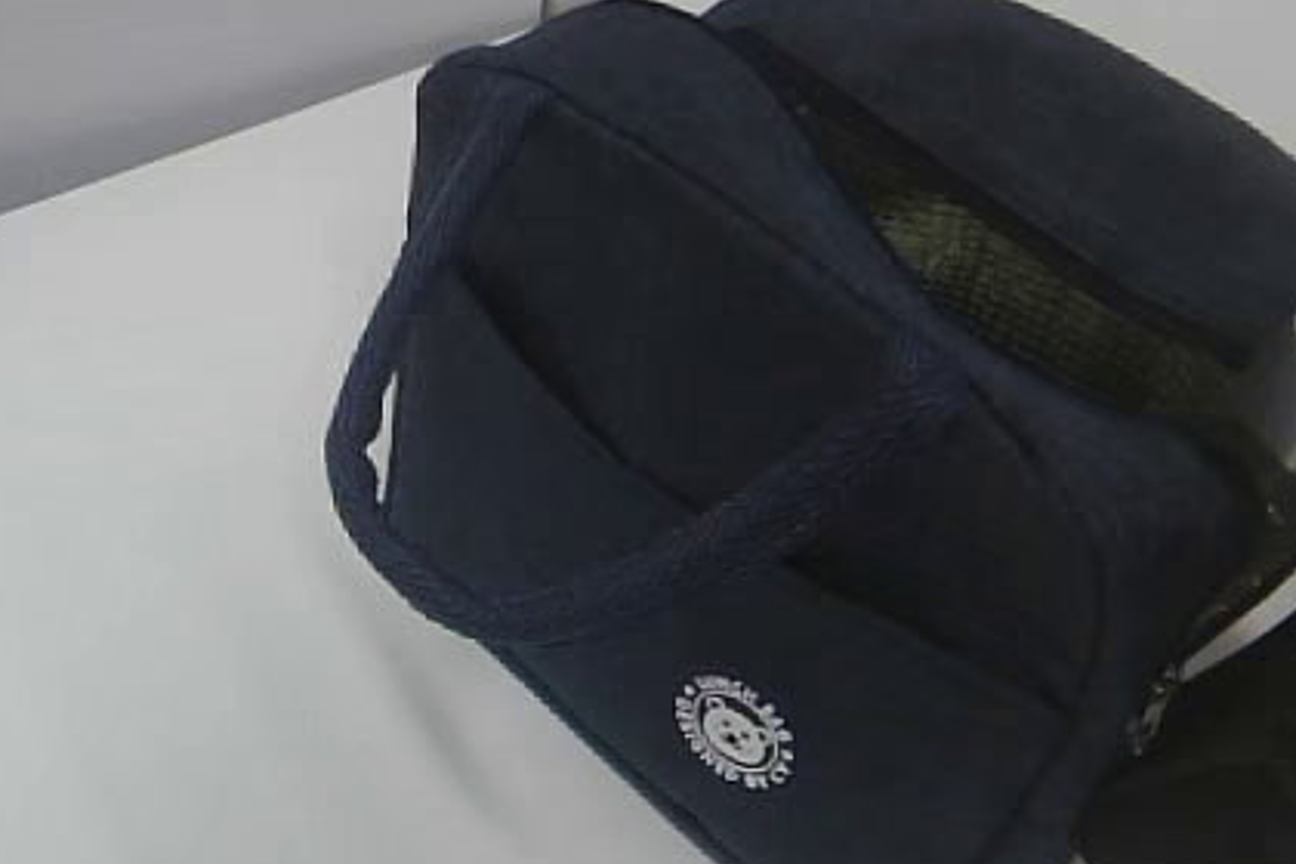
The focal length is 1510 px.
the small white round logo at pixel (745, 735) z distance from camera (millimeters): 380
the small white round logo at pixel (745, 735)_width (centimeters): 3.4
